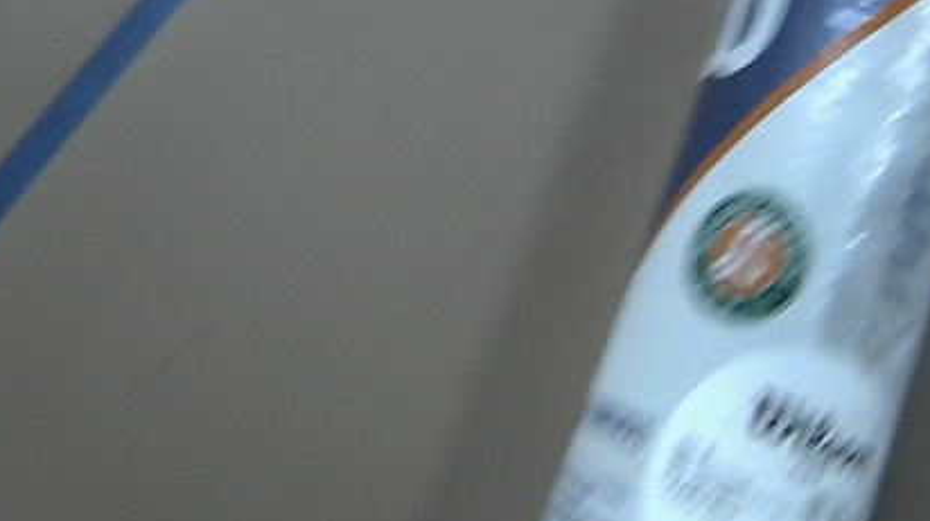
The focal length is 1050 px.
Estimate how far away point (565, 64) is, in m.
0.321
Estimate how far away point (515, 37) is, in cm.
32.0
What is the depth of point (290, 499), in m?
0.290
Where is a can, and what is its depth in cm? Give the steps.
Position in the image: (910, 14)
Endpoints: (649, 242), (922, 337)
Size in the image = √((922 − 649)² + (337 − 242)²) = 289 px
True size ≈ 7.1 cm
Distance from the camera = focal length × true size / size in the image = 1050 × 7.1 / 289 = 25.8 cm
